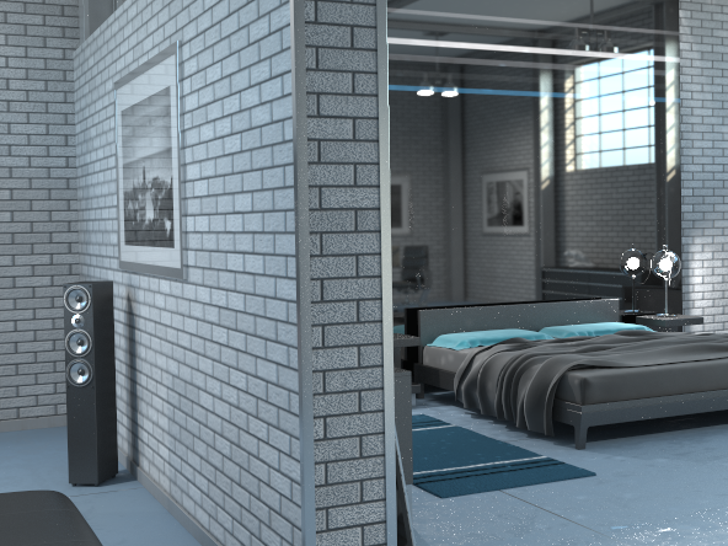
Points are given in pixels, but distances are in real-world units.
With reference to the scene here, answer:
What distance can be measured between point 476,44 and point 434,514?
15.1ft

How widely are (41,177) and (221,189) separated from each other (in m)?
3.64

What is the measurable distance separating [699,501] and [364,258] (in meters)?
2.45

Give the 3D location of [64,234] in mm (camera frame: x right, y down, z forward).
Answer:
(-1992, -261, 7513)

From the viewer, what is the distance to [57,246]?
750cm

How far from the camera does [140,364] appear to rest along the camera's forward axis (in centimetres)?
574

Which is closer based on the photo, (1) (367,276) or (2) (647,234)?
(1) (367,276)

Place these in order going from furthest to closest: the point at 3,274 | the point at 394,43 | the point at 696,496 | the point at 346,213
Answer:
the point at 394,43 > the point at 3,274 > the point at 696,496 > the point at 346,213

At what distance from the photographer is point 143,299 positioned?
562 centimetres

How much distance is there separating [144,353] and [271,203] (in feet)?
7.36

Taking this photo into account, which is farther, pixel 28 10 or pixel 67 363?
pixel 28 10

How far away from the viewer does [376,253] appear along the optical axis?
3.49 metres

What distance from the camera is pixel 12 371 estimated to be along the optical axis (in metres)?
7.42

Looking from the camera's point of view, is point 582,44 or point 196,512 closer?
point 196,512

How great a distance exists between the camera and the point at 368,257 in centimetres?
348

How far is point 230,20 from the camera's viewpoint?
400 centimetres

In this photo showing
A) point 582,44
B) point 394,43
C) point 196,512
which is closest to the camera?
point 196,512

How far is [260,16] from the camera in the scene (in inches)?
145

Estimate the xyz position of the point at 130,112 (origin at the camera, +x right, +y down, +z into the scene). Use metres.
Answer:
(-1.18, -0.82, 5.67)

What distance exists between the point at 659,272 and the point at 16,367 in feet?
16.4

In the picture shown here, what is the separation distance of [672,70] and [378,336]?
21.6ft

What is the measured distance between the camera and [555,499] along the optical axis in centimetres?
513

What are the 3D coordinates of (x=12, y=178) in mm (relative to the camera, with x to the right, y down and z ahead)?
(-2286, -618, 7375)
